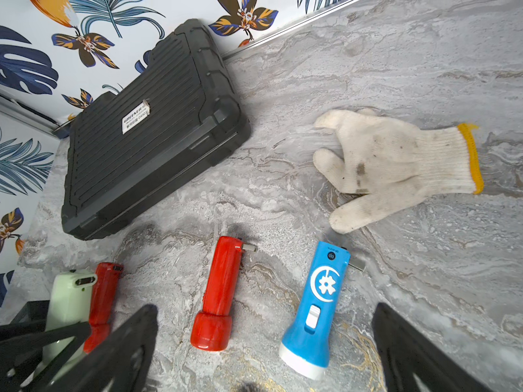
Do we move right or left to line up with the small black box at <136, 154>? left
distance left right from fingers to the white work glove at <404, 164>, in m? right by 0.153
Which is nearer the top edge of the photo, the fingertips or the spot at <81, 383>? the fingertips
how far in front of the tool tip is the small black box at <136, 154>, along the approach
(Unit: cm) 28.2
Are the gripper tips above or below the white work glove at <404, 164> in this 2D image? below
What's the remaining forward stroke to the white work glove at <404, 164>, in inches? 6.8
